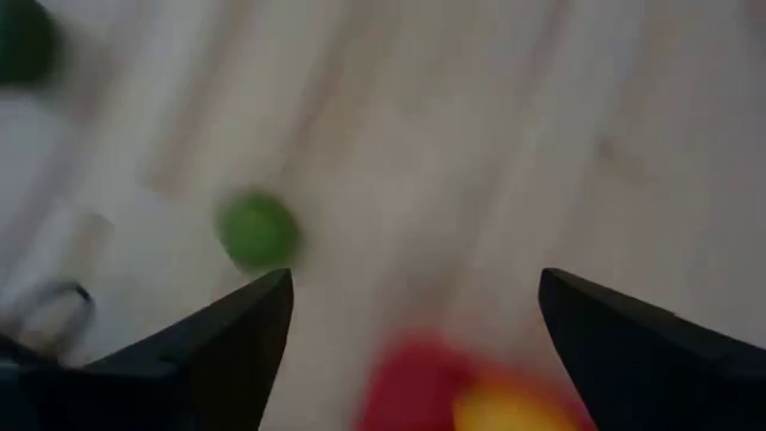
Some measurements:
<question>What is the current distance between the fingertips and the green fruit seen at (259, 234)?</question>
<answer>I'd put it at 14 cm.</answer>
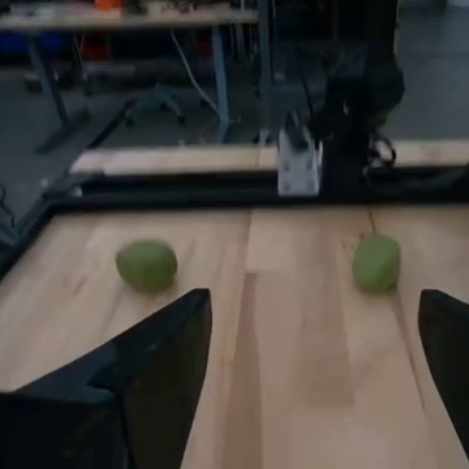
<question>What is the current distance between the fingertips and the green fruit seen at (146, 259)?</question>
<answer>I'd put it at 31 cm.</answer>
